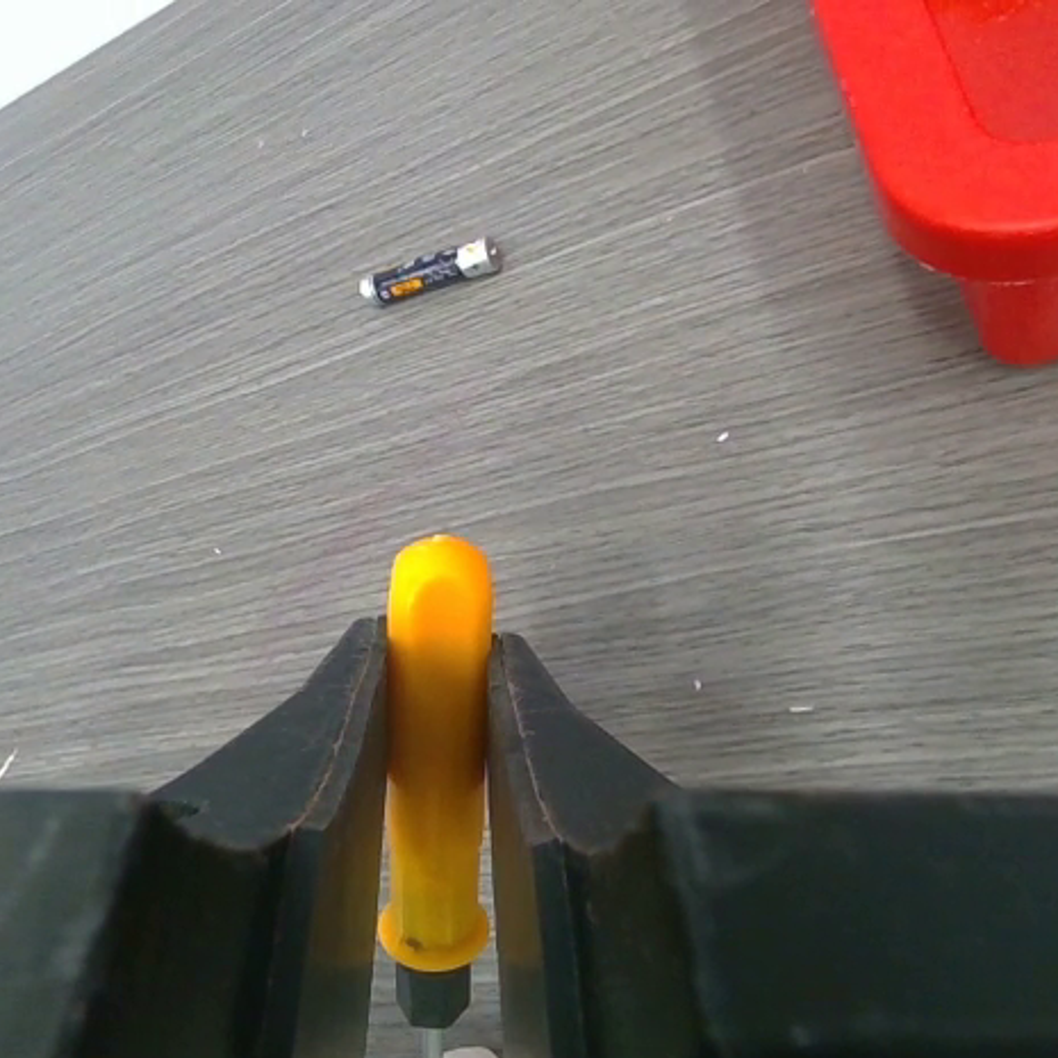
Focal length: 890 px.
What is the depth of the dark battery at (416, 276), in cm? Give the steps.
Actual span ≈ 4.3 cm
Edges: (363, 293), (500, 251)
Span in pixels = √((500 − 363)² + (293 − 251)²) = 143 px
Distance from the camera = focal length × actual span ÷ span in pixels = 890 × 4.3 ÷ 143 = 26.8 cm
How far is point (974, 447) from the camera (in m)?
0.180
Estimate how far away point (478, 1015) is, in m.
0.195
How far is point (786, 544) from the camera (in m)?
0.193
